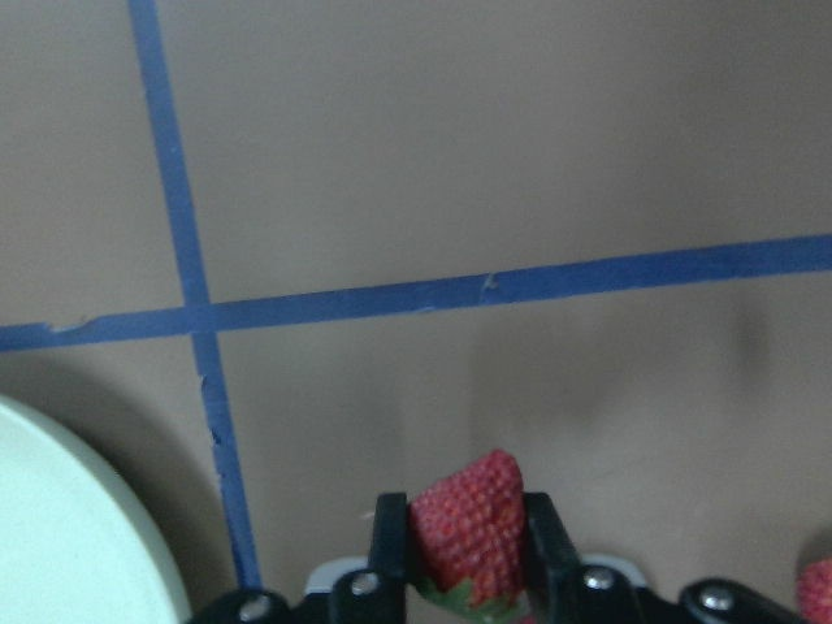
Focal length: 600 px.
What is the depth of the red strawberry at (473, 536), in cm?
14.0
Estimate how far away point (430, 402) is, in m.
0.193
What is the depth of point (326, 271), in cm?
19.3
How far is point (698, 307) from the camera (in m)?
0.171
